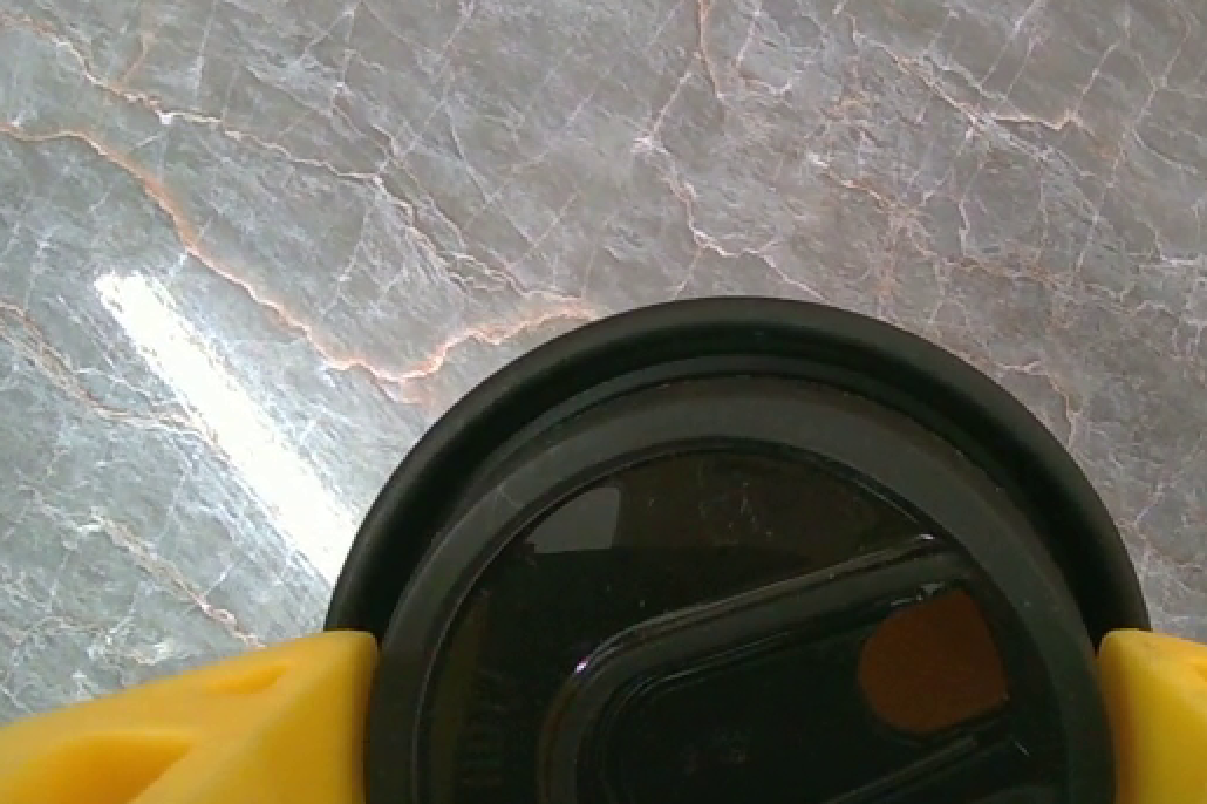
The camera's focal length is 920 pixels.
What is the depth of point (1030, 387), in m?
0.21
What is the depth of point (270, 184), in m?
0.21
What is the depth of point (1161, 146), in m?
0.22
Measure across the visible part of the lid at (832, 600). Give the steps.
Real size ~ 8.4 cm
Endpoints: (333, 600), (1140, 600)
Size in pixels = 1140 - 333 = 807 px
